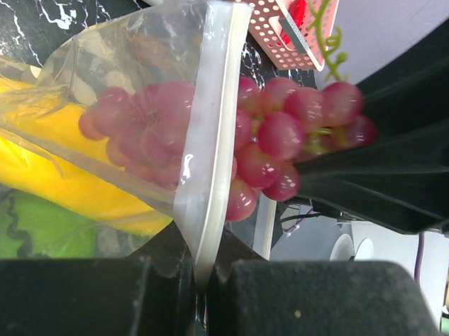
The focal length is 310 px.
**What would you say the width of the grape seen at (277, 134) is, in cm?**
about 1.8 cm

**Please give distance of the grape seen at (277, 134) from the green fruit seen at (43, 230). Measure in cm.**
about 21.3 cm

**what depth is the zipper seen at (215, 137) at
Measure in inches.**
about 3.8 in

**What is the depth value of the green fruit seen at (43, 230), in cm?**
about 24.6 cm

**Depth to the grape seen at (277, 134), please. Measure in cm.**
about 11.6 cm

